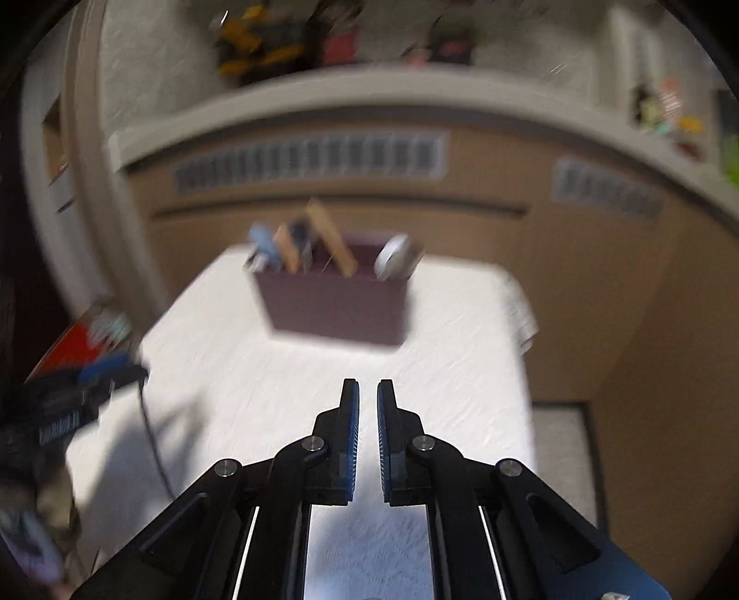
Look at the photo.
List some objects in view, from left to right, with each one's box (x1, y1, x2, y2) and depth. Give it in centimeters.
white cloth: [143, 247, 535, 600]; 29.7 cm
purple storage box: [253, 235, 407, 346]; 29.4 cm

